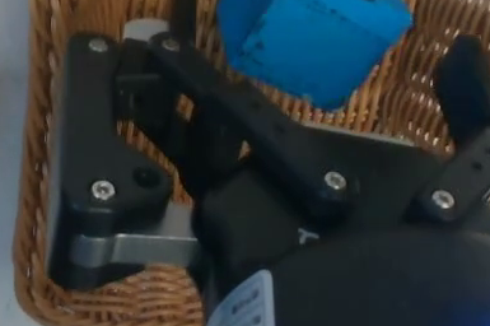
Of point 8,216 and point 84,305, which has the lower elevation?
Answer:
Point 8,216
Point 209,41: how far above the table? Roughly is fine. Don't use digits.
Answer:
Nineteen millimetres
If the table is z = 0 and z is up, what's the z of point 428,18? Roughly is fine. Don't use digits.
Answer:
Twenty-one millimetres
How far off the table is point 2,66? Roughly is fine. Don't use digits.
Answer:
Zero millimetres
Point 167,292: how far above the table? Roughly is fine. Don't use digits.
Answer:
Forty-four millimetres
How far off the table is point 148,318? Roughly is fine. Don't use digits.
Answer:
Fifty-eight millimetres
